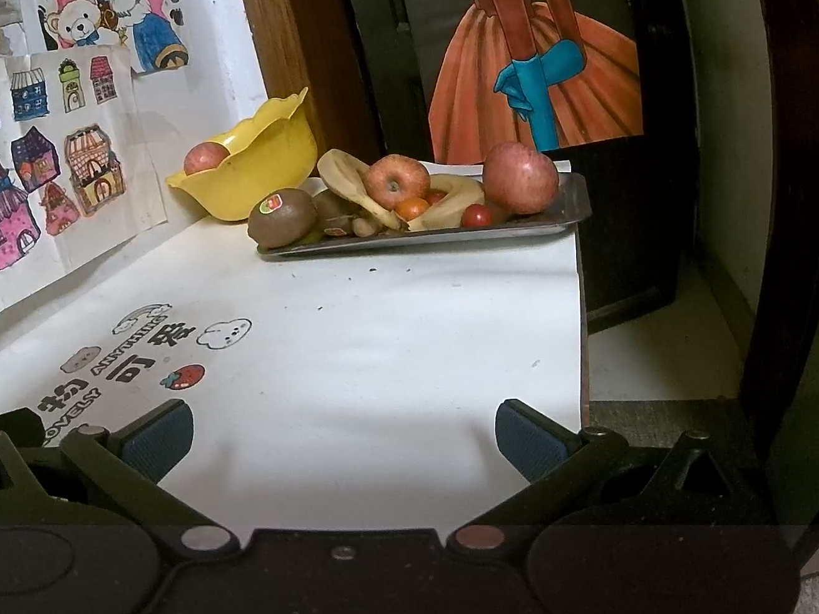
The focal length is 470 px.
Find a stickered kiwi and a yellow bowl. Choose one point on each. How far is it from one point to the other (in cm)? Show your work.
Stickered kiwi: pixel (283, 218), depth ~ 40.2 cm
Yellow bowl: pixel (270, 173), depth ~ 53.6 cm
Offset in the image plane ~ 8.2 cm
Depth offset = 53.6 - 40.2 = 13.4 cm
Distance = sqrt(offset in the image plane**2 + depth offset**2) = sqrt(8.2**2 + 13.4**2) = 15.7 cm
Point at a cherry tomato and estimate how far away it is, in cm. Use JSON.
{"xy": [477, 216], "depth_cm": 35.9}
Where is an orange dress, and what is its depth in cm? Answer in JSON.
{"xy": [602, 91], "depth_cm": 91.5}
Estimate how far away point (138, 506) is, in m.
0.060
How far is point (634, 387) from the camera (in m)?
1.011
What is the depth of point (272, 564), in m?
0.051
